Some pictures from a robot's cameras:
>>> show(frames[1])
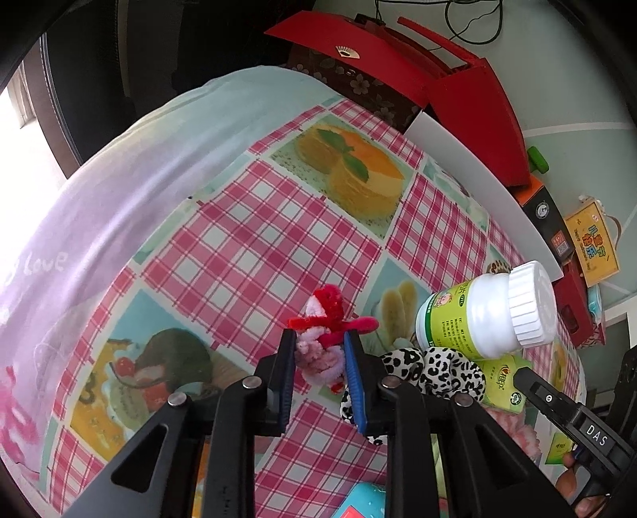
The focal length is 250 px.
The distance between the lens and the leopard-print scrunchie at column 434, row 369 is 5.0 inches.
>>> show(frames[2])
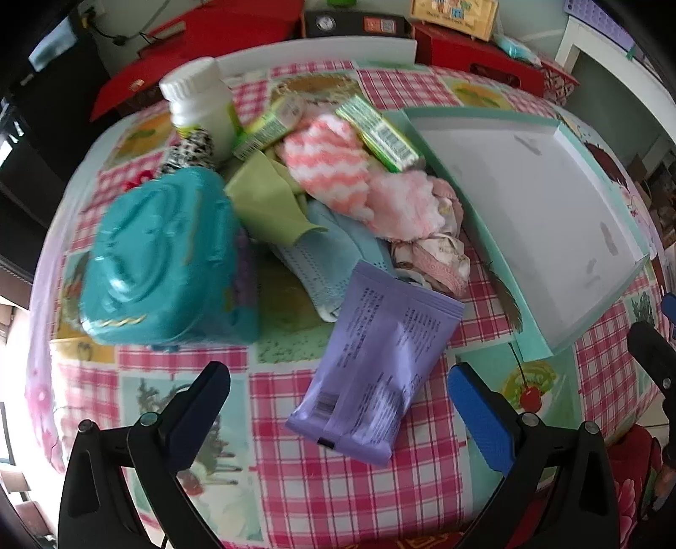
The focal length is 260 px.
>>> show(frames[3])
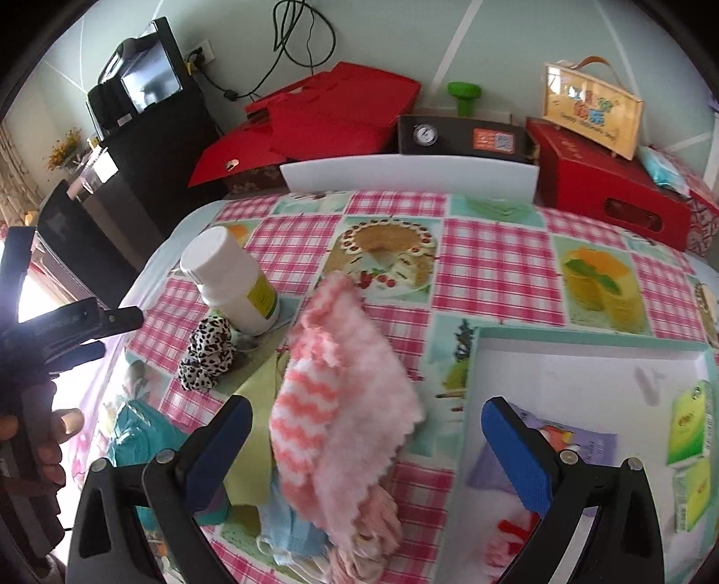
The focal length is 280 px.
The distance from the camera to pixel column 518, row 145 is 11.0 inches.
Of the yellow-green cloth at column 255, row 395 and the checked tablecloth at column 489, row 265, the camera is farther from the checked tablecloth.
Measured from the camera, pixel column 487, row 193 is 13.0 inches away.
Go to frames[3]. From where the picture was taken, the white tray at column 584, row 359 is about 6.7 inches away.
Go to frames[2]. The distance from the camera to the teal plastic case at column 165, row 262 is 3.1 inches.
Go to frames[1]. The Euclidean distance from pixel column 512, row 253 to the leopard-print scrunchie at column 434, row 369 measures 10.5 inches.
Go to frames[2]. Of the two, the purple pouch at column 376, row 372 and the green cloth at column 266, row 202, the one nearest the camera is the purple pouch.
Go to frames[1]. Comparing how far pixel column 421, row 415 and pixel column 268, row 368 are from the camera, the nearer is pixel column 421, row 415.
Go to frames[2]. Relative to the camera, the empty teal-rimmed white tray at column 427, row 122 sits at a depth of 8.0 inches.
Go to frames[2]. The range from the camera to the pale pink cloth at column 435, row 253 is 5.4 inches.
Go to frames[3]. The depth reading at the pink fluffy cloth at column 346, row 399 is 6.7 inches.
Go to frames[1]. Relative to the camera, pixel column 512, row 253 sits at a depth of 10.5 inches.
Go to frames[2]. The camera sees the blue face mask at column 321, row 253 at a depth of 5.9 inches.
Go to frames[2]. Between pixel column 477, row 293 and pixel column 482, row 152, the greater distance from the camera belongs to pixel column 482, row 152.
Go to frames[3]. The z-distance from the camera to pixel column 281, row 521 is 5.4 inches.
